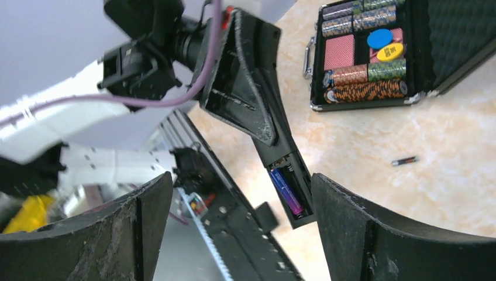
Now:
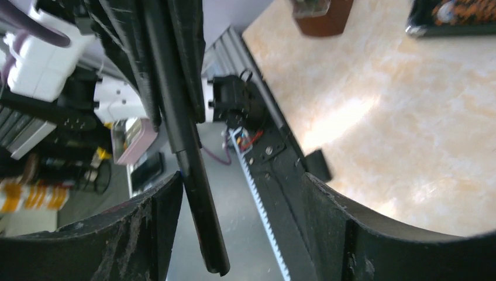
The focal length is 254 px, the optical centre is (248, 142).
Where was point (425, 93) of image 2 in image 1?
[331, 148]
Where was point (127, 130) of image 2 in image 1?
[66, 214]
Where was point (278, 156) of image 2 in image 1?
[231, 213]
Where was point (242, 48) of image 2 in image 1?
[188, 125]
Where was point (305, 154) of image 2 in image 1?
[254, 207]
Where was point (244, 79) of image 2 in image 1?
[195, 150]
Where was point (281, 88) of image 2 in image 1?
[226, 155]
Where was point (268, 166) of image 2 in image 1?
[223, 224]
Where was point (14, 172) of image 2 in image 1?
out of view
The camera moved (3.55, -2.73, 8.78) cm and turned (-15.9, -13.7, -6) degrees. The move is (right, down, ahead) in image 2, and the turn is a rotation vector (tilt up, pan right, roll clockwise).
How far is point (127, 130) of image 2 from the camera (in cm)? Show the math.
In image 1: (66, 214)
Lens distortion: small
With the camera's turn undone = (66, 214) rotated by (15.9, 13.7, 6) degrees = (147, 124)
Shift in x = 147 - 127 = 20 px
Pixels from centre = 147 - 248 = -101 px
Depth = (focal length * move right - pixels from centre * move ahead) / shift = (254 * 3.55 - (-101) * 8.78) / 20 = (901.7 - (-886.78)) / 20 = 1788.48 / 20 = 89.4 cm
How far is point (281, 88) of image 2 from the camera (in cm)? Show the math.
In image 1: (226, 155)
Lens distortion: small
With the camera's turn undone = (226, 155) rotated by (15.9, 13.7, 6) degrees = (290, 84)
Shift in x = 290 - 281 = 9 px, too small to triangulate
Depth ≈ 55.4 cm
